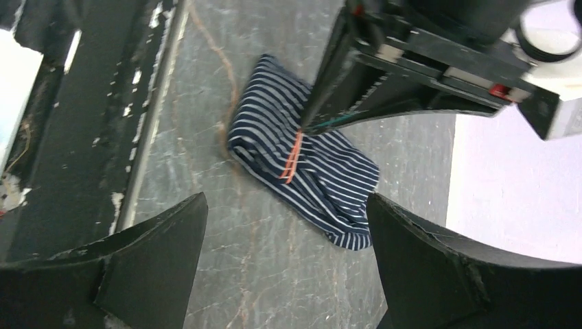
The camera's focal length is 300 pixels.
<question>how much to nudge the hand left or right for the striped fabric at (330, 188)
Reply in plain English.</question>
<answer>1.6 in to the right, more or less.</answer>
